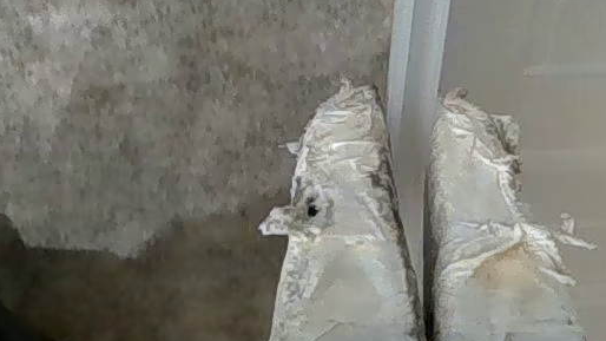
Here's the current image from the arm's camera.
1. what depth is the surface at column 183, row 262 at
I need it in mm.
575
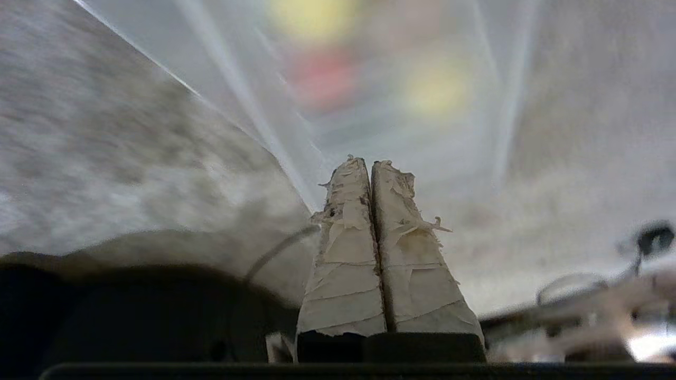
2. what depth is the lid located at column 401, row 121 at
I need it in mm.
395
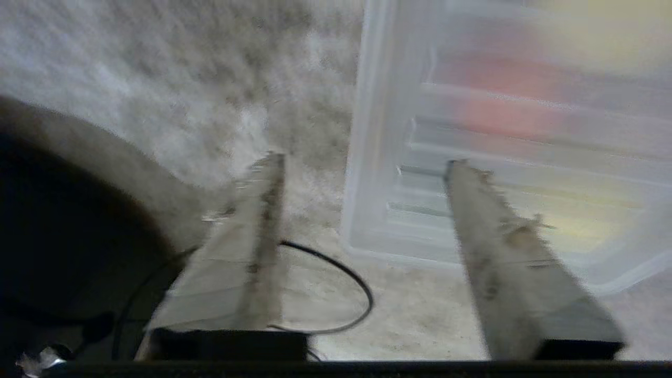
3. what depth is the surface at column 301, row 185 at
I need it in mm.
345
